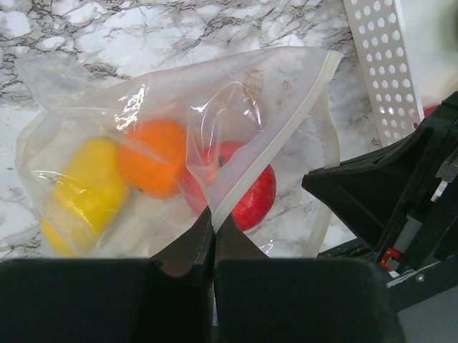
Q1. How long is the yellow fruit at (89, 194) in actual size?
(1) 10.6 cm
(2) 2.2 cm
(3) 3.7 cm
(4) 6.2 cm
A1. 1

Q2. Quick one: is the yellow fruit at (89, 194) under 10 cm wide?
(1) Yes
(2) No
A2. 1

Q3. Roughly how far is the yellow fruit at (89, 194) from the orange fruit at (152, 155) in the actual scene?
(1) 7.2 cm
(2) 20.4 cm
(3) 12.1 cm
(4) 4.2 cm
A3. 1

